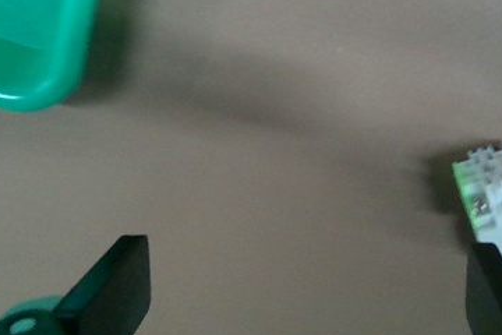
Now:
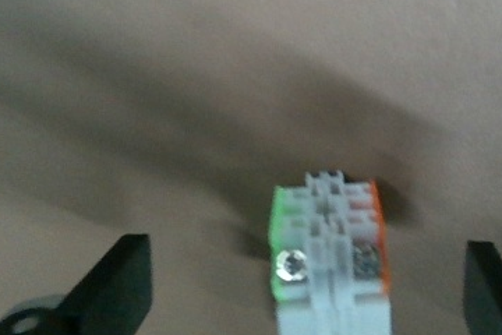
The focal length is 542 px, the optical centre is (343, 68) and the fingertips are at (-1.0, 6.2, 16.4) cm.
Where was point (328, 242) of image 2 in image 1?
[498, 185]
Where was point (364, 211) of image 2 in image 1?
out of view
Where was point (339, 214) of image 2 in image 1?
[499, 169]
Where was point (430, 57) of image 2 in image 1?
out of view
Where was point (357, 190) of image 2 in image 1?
out of view
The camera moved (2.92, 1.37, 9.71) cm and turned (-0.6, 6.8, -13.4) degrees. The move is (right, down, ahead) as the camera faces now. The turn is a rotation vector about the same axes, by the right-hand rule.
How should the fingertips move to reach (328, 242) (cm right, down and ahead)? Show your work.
Match in image 1: (498, 185)
Lens distortion: small
With the camera's turn undone = (498, 185) rotated by (0.6, -6.8, 13.4) degrees = (401, 201)
Parallax in x = 401 - 328 = 73 px
Pixels from centre = 401 - 343 = 58 px
Depth = (focal length · move right - pixels from centre · move ahead) / parallax = (542 · 2.92 - 58 · 9.71) / 73 = (1582.64 - 563.18) / 73 = 1019.46 / 73 = 14.0 cm
Right of the camera = (x - centre x) · depth / focal length = (328 - 343) · 14.0 / 542 = -0.4 cm
Down from the camera = (y - centre y) · depth / focal length = (242 - 68) · 14.0 / 542 = 4.5 cm
From the fingertips = (right, down, depth) - fingertips = (-0.4, 4.5, 14.0) - (-1.0, 6.2, 16.4) = (0.6, -1.7, -2.4) cm
Would closing now pinch that exact spot? no
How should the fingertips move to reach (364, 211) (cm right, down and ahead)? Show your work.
Match in image 1: out of view, so can't triangulate
Depth ≈ 14.7 cm
Right of the camera = (x - centre x) · depth / focal length = (364 - 343) · 14.7 / 542 = 0.6 cm
Down from the camera = (y - centre y) · depth / focal length = (211 - 68) · 14.7 / 542 = 3.9 cm
From the fingertips = (right, down, depth) - fingertips = (0.6, 3.9, 14.7) - (-1.0, 6.2, 16.4) = (1.6, -2.3, -1.7) cm
Would closing now pinch that exact spot? no
